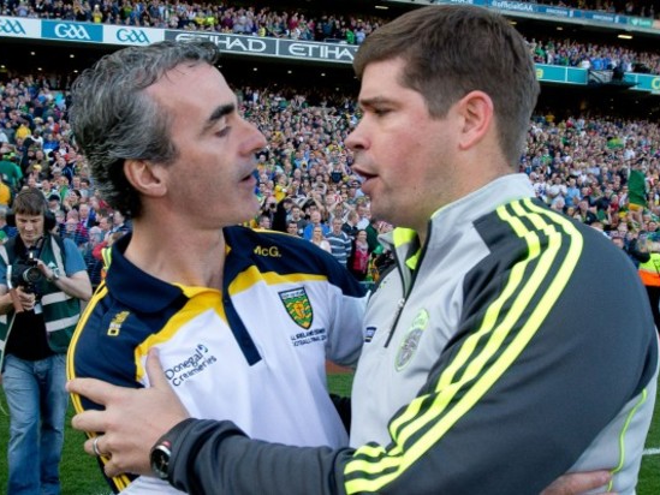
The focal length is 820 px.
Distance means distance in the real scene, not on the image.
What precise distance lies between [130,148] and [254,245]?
46 centimetres

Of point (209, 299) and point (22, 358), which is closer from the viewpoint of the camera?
point (209, 299)

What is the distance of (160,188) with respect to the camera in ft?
7.45

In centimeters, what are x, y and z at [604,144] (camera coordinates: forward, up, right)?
(3274, 411, 1096)

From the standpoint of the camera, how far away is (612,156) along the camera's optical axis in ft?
103

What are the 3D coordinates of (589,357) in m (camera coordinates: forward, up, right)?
(1.36, -0.18, 0.43)

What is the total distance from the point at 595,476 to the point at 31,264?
15.1 ft

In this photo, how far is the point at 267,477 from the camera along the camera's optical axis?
4.88 ft

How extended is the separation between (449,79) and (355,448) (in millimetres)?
788

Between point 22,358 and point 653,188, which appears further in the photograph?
point 653,188

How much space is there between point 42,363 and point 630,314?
4.71 metres

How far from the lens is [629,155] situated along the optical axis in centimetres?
3128

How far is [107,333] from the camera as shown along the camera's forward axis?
2.04 meters

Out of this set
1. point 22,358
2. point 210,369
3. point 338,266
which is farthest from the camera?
point 22,358

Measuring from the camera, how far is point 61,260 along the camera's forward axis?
573 centimetres

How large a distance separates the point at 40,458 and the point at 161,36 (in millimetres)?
27157

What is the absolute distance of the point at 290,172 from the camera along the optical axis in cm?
2126

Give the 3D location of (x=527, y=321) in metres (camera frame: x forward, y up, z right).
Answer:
(1.39, -0.12, 0.33)

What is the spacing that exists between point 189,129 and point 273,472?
107cm

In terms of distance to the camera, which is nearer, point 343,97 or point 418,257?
point 418,257

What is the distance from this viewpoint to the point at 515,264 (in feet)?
4.90

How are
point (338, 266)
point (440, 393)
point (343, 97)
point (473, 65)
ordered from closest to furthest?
point (440, 393)
point (473, 65)
point (338, 266)
point (343, 97)

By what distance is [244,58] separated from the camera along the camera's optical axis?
113 feet
